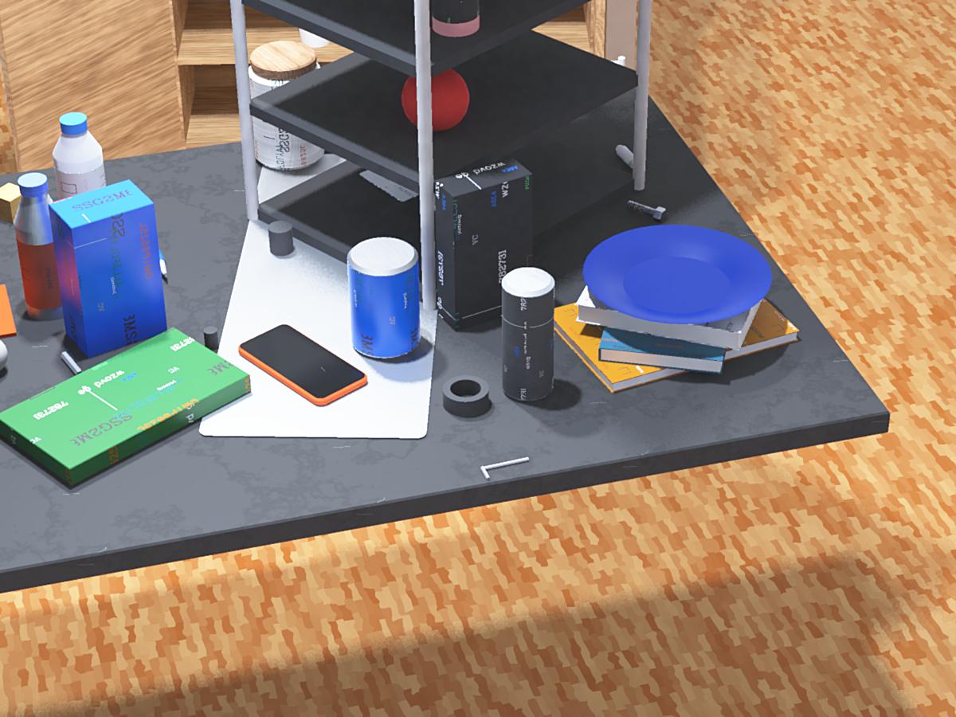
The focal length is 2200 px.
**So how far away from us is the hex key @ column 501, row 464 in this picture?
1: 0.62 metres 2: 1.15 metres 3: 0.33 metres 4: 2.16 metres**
4

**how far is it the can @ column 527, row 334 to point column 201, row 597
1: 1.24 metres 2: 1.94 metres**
1

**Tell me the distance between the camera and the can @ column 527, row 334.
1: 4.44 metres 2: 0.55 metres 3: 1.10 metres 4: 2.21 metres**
4

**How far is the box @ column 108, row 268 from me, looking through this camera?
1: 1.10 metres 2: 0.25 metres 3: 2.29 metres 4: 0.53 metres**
3

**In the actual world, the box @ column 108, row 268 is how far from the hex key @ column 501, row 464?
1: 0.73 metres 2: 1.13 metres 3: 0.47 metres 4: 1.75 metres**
3

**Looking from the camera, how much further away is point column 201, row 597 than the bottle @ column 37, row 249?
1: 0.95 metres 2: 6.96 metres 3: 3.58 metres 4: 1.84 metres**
1

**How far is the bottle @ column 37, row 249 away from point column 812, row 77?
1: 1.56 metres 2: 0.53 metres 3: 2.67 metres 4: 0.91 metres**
3

